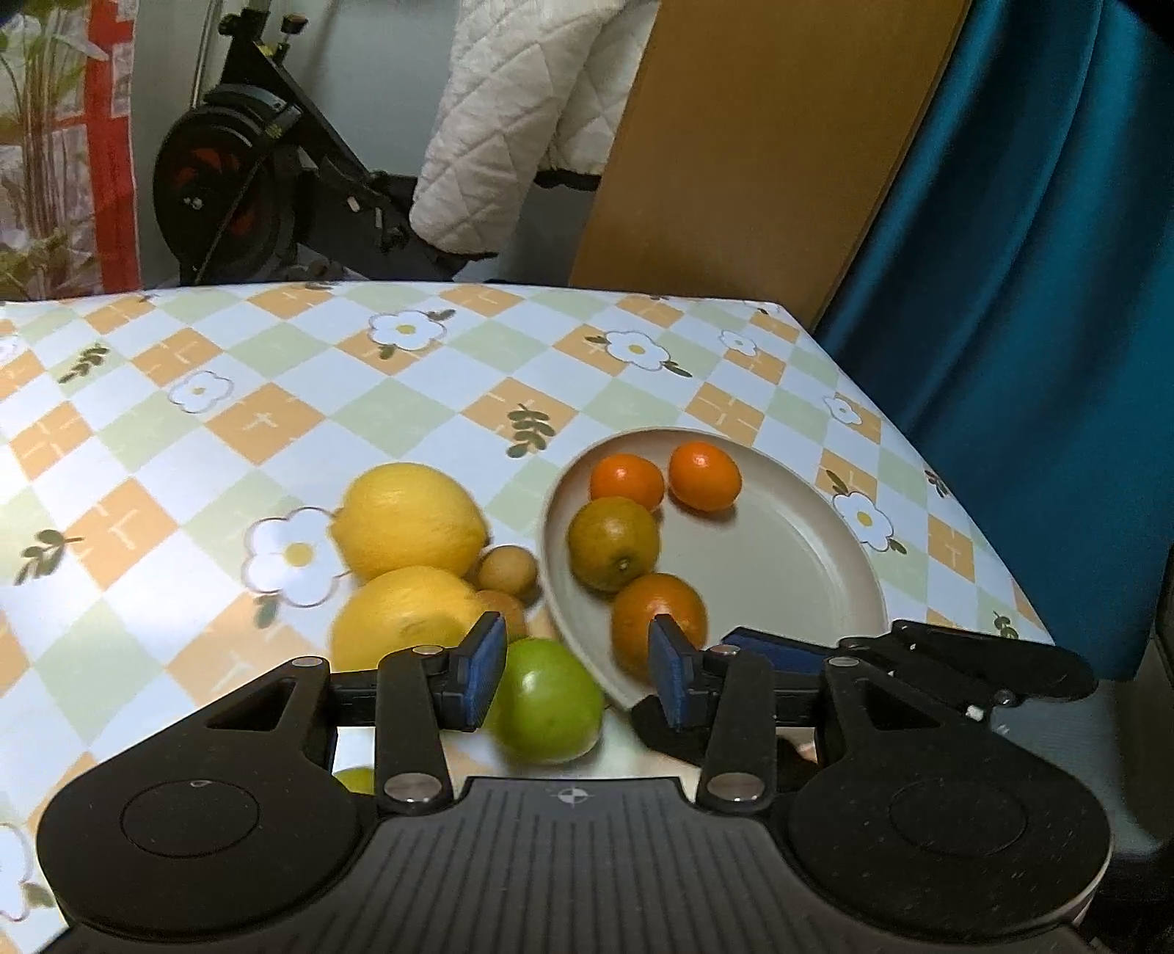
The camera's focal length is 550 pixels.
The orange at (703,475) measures 4.3 cm across.
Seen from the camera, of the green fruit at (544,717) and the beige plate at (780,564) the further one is the beige plate.
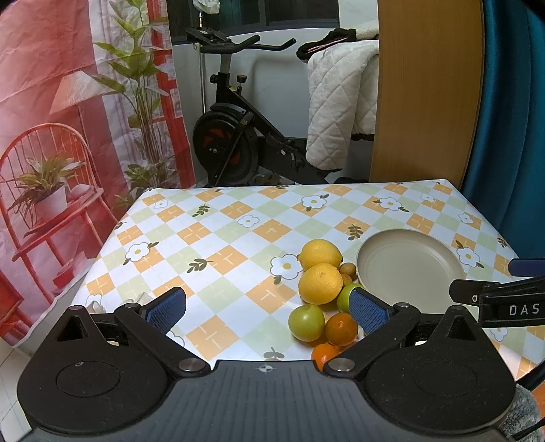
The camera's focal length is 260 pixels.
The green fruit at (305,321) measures 4.4 cm across.
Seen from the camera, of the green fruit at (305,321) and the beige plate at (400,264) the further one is the beige plate.
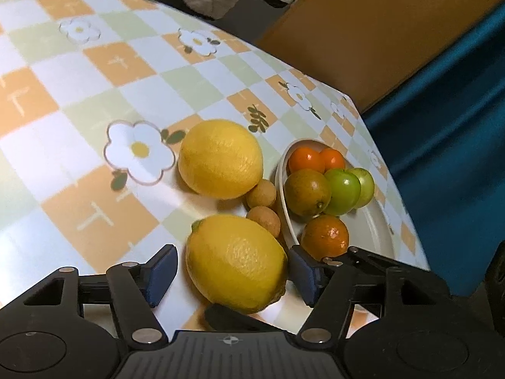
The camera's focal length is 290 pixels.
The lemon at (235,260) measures 5.7 cm across.
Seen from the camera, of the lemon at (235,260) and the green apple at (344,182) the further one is the green apple.
